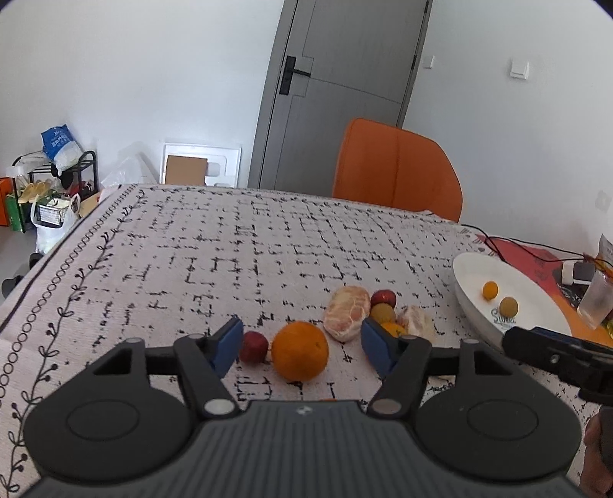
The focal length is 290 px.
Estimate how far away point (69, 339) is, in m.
0.156
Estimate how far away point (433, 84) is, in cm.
129.1
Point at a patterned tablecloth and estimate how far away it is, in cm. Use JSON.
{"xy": [237, 244], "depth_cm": 31.9}
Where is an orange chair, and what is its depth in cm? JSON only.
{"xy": [398, 172], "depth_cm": 80.9}
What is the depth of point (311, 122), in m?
1.536
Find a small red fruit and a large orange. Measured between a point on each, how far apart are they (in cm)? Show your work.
Small red fruit: at (254, 346), depth: about 18.6 cm
Large orange: at (300, 350), depth: about 17.7 cm
Offset across the image: about 3.2 cm
Depth offset = 18.6 - 17.7 = 0.9 cm
Total distance = sqrt(offset across the image^2 + depth offset^2) = sqrt(3.2^2 + 0.9^2) = 3.3 cm
